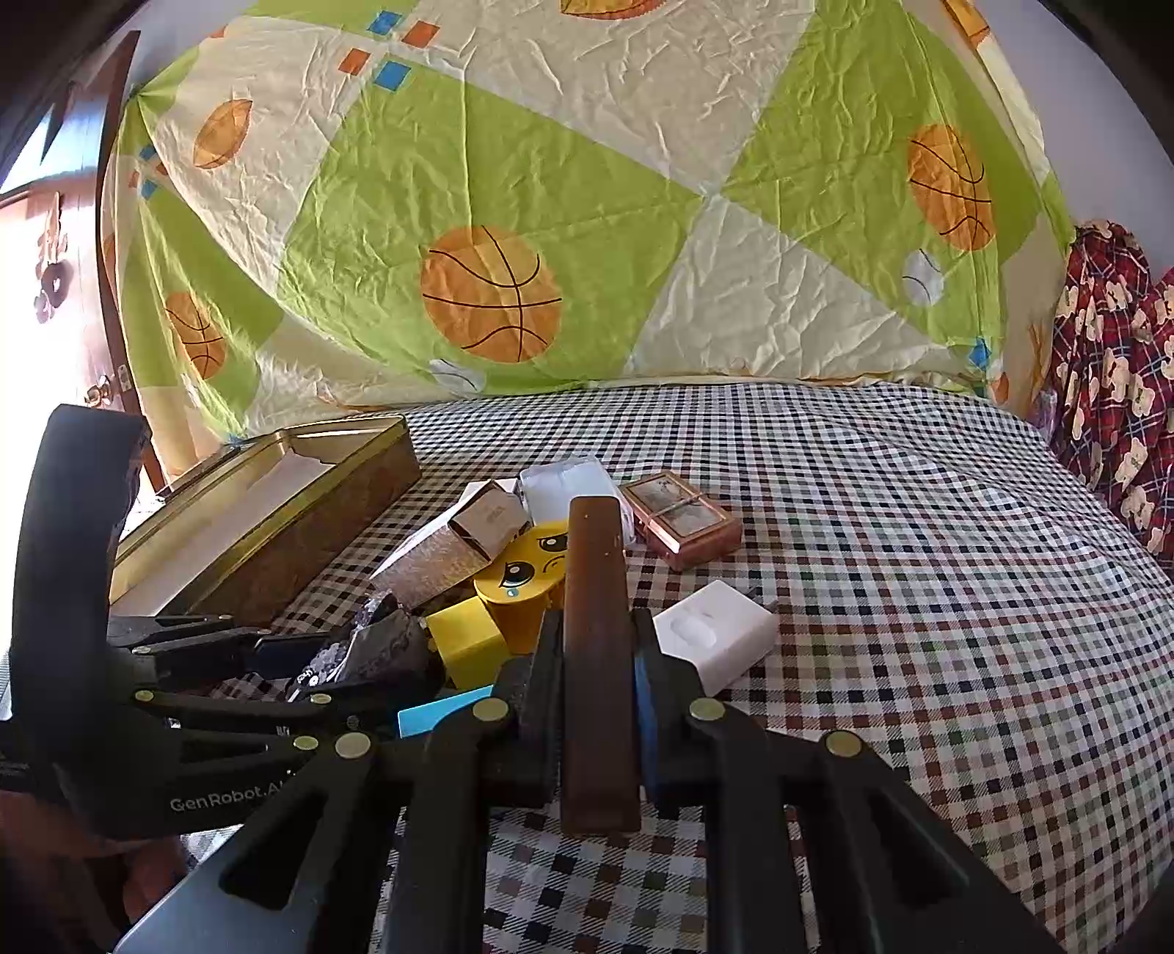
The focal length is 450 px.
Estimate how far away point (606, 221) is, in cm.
38.3
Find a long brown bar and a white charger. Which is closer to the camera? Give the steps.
Long brown bar: pixel (601, 776), depth ≈ 7.8 cm
White charger: pixel (715, 627), depth ≈ 15.9 cm
Compare the depths: 7.8 < 15.9
Closer to the camera: long brown bar
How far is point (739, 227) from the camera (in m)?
0.37
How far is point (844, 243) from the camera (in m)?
0.36
